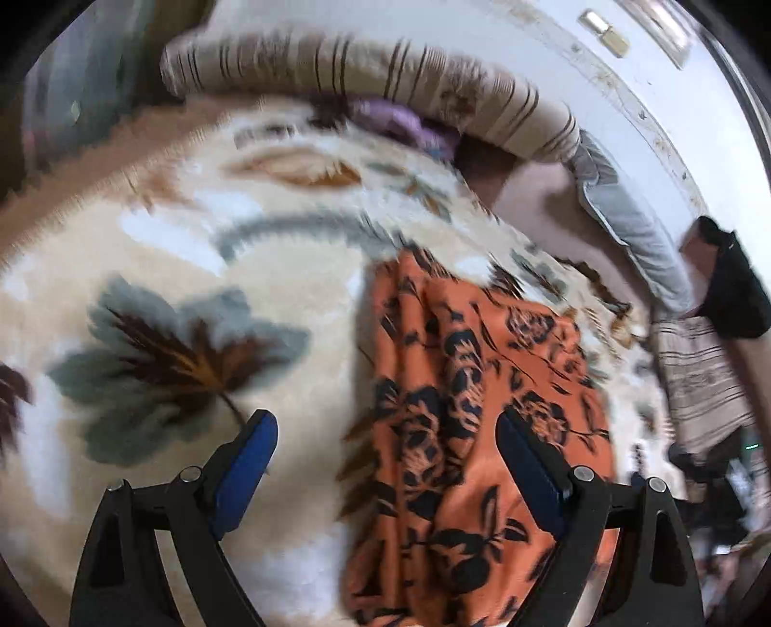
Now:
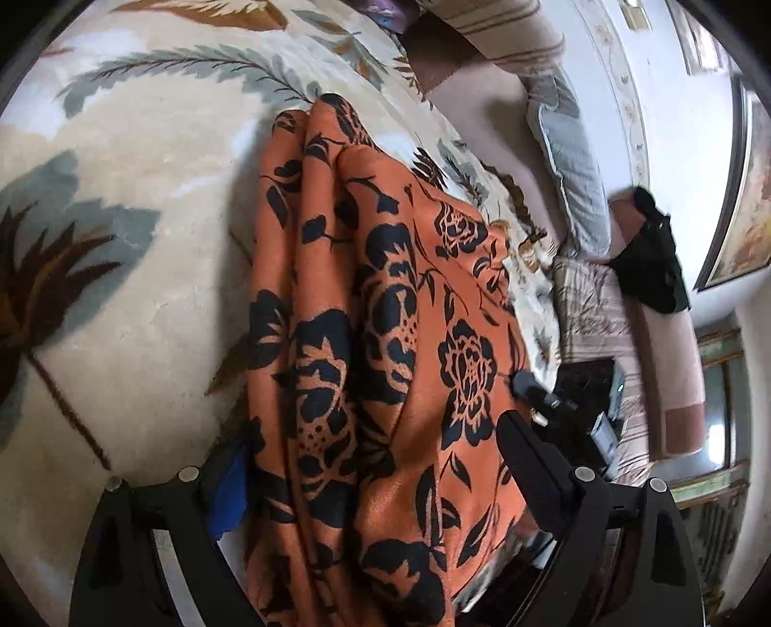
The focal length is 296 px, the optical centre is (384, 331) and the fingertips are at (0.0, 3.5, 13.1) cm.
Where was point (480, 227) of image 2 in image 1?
[548, 319]
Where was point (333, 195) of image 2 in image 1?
[423, 316]
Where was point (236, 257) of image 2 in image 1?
[363, 361]
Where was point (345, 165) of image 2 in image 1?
[429, 295]
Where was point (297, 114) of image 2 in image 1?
[391, 263]
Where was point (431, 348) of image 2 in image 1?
[498, 407]
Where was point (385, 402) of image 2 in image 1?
[459, 438]
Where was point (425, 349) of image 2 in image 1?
[492, 407]
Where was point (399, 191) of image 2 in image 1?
[465, 305]
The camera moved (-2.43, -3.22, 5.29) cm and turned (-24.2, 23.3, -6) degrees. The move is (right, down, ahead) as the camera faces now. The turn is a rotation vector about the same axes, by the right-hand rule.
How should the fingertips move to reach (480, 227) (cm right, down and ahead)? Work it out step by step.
Match in image 1: (548, 319)
Lens distortion: too large to triangulate
Depth ≈ 22.6 cm
Right of the camera ≈ 8.0 cm
Down from the camera ≈ -8.7 cm
From the fingertips = (right, down, depth) - fingertips = (8.0, -8.7, 22.6) - (0.0, 3.5, 13.1) = (8.0, -12.2, 9.5) cm
Between the fingers? no
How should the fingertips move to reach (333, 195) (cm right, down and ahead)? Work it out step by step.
Match in image 1: (423, 316)
Lens distortion: too large to triangulate
Depth ≈ 11.3 cm
Right of the camera ≈ -2.1 cm
Down from the camera ≈ -5.7 cm
From the fingertips = (right, down, depth) - fingertips = (-2.1, -5.7, 11.3) - (0.0, 3.5, 13.1) = (-2.1, -9.2, -1.8) cm
Between the fingers? no
